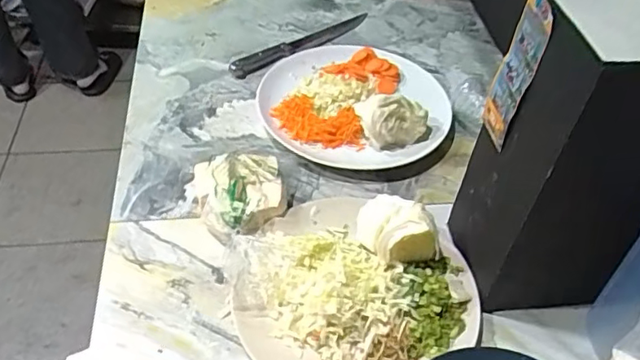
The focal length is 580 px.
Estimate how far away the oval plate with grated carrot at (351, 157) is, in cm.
81.0
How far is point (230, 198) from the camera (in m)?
0.651
